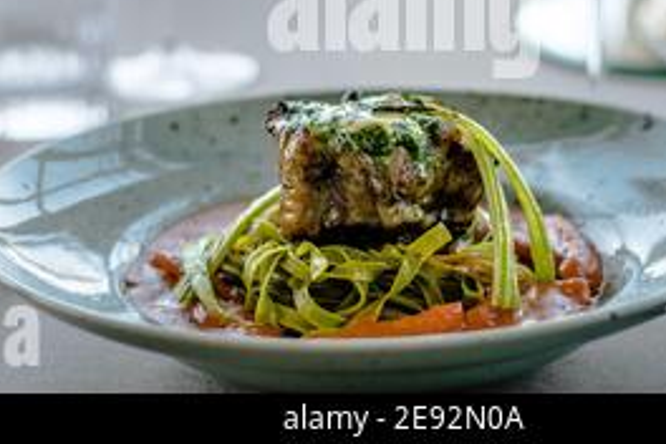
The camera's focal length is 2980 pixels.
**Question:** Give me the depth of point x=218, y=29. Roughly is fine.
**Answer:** around 155 centimetres

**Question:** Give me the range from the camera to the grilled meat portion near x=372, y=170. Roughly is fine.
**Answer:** around 105 centimetres

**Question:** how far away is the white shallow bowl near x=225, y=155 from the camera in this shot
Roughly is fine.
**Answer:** around 120 centimetres

